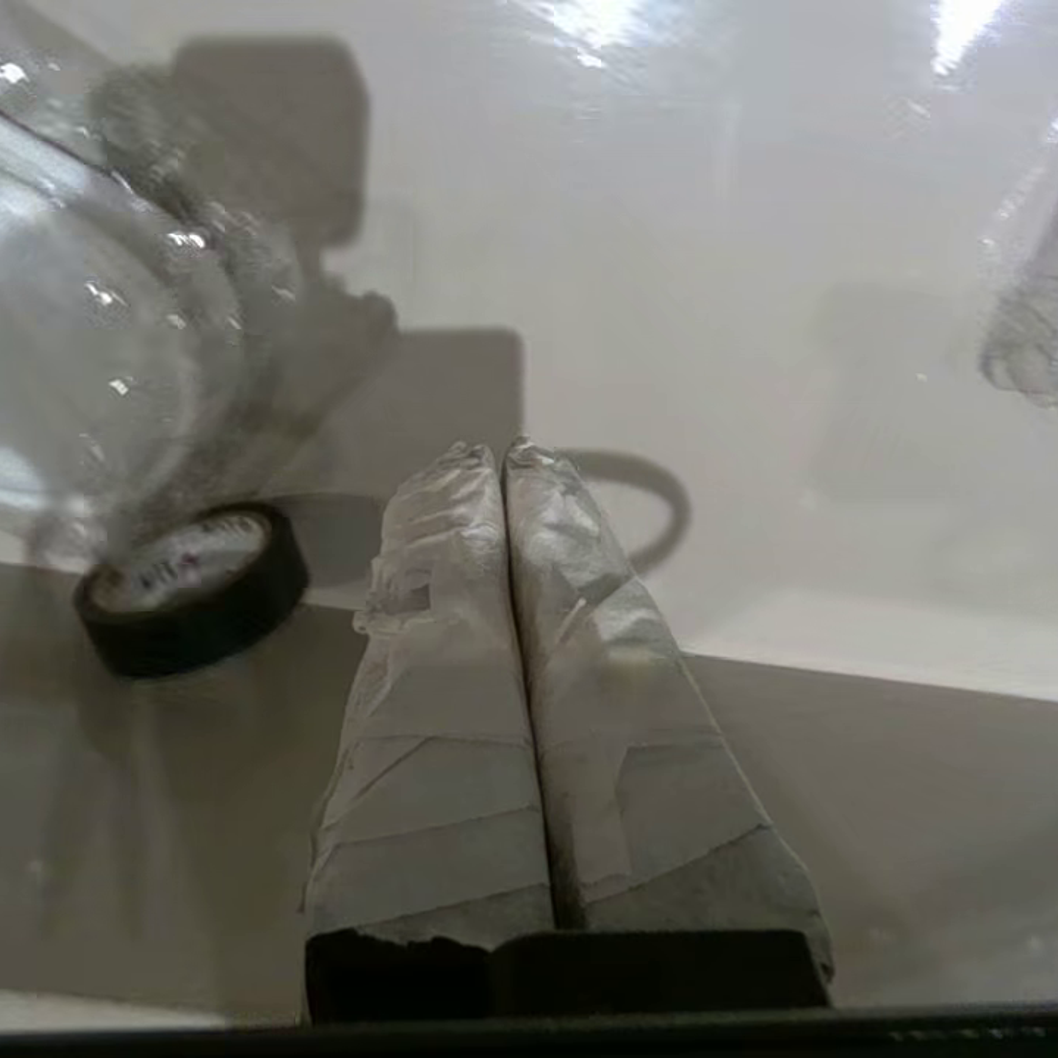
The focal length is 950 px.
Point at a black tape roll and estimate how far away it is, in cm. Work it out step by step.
Pixel: (174, 607)
Endpoints: (95, 646), (296, 545)
Apparent size = sqrt((296 - 95)**2 + (646 - 545)**2) = 225 px
Physical size ~ 5.6 cm
Depth = focal length * physical size / apparent size = 950 * 5.6 / 225 = 23.6 cm
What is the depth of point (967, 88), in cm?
21.0
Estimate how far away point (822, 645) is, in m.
0.280
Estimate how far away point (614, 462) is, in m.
0.254
